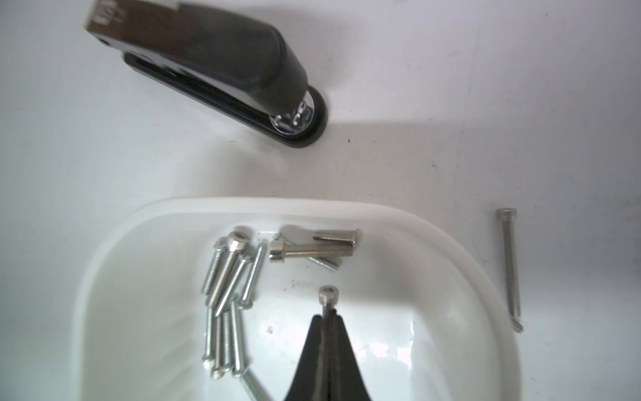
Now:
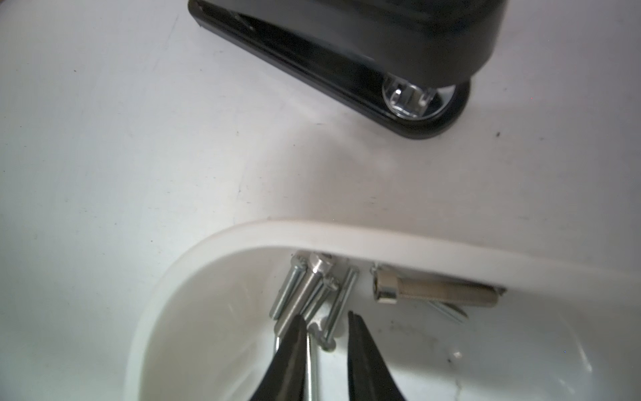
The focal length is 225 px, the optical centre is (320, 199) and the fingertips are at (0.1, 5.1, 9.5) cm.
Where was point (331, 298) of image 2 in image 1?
[247, 270]
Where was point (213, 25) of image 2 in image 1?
[144, 71]
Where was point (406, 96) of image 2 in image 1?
[285, 119]
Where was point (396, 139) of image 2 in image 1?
[286, 149]
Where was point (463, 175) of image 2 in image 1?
[330, 169]
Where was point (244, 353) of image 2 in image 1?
[181, 320]
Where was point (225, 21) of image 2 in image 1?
[154, 69]
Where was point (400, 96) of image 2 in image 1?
[280, 119]
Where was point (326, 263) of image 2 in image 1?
[240, 243]
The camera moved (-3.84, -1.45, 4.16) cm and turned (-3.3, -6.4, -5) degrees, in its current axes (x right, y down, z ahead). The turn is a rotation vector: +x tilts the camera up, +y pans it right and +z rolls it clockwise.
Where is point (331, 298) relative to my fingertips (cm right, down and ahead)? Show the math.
In image 1: (247, 270)
Lens distortion: small
Corrected for the turn = (247, 270) rotated by (3.3, 6.4, 5) degrees = (270, 249)
Parallax in x = 270 − 331 = -61 px
Pixels from centre = 270 − 320 = -50 px
Depth = (focal length × move right − pixels from centre × move ahead) ÷ parallax = (225 × (-3.84) − (-50) × 4.16) ÷ (-61) = (-864 − (-208)) ÷ (-61) = -656 ÷ (-61) = 10.8 cm
Right of the camera ≈ 0.5 cm
Down from the camera ≈ 4.4 cm
Offset = (right, down, depth) − fingertips = (0.5, 4.4, 10.8) − (0.1, 5.1, 9.5) = (0.4, -0.7, 1.3) cm
Between the fingers? maybe
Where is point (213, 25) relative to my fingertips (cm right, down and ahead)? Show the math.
In image 1: (144, 71)
Lens distortion: small, but non-square pixels can throw off triangulation
Depth by eye ≈ 12.2 cm
Right of the camera ≈ -5.8 cm
Down from the camera ≈ -8.9 cm
Offset = (right, down, depth) − fingertips = (-5.8, -8.9, 12.2) − (0.1, 5.1, 9.5) = (-5.9, -14.0, 2.7) cm
Between the fingers? no
